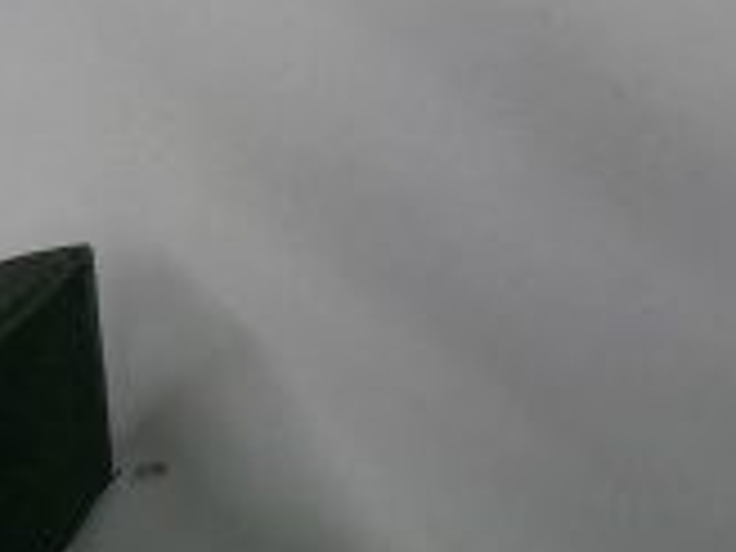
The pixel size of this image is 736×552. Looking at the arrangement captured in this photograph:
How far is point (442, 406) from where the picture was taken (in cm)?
10.3

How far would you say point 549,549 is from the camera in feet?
0.32

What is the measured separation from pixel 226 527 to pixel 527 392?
0.108 ft

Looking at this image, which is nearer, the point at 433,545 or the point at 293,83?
the point at 433,545

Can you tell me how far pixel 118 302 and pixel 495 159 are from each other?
0.148 ft

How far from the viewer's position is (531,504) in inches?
3.86

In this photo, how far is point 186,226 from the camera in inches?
4.48

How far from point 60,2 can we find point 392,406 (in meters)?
0.07

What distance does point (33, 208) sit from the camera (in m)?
0.12

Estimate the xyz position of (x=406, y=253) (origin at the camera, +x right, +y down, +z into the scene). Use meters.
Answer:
(0.005, -0.003, 0.109)

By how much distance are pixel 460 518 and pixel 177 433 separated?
30mm

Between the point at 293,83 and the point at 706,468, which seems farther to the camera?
the point at 293,83

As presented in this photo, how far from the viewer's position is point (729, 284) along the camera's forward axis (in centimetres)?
10.3

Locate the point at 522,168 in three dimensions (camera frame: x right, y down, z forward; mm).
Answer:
(18, -12, 111)

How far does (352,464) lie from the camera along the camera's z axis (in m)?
0.10

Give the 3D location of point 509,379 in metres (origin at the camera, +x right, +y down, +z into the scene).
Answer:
(0.015, 0.011, 0.103)

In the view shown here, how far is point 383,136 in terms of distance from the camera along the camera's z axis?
114 millimetres

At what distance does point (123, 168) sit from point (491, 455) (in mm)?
54

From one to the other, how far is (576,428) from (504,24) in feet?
0.17

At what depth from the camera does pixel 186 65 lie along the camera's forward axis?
0.12 m

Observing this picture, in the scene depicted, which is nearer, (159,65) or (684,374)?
(684,374)
